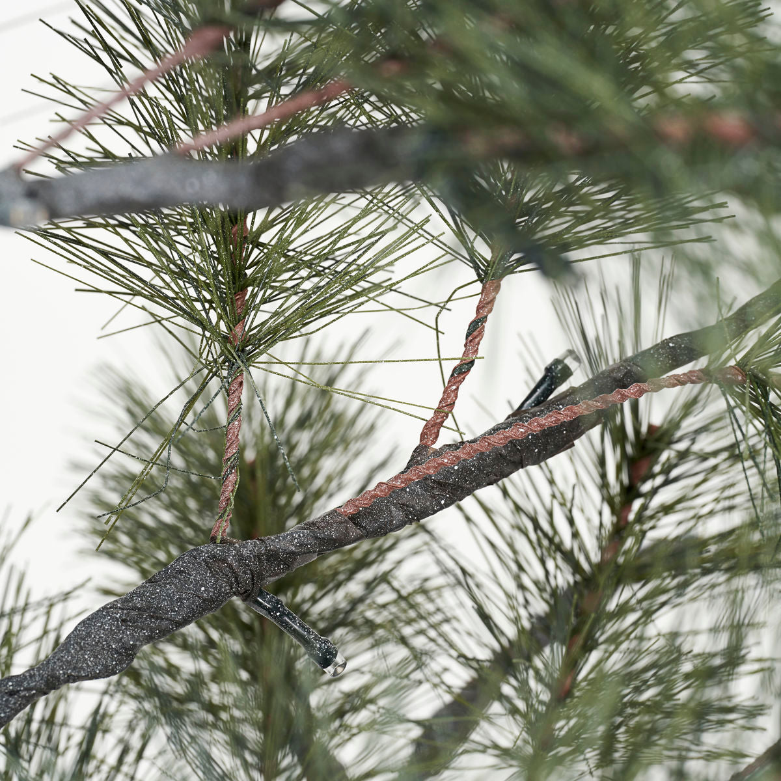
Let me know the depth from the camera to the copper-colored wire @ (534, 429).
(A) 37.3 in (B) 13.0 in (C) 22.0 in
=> B
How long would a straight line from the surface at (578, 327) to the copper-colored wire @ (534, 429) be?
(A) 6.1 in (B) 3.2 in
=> B
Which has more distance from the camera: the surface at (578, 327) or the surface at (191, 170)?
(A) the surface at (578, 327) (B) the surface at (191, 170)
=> A
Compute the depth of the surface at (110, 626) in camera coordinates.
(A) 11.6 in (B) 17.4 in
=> A
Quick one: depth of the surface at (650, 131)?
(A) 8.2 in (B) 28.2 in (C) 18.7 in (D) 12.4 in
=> A
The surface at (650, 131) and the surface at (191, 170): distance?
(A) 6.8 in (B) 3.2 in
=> B
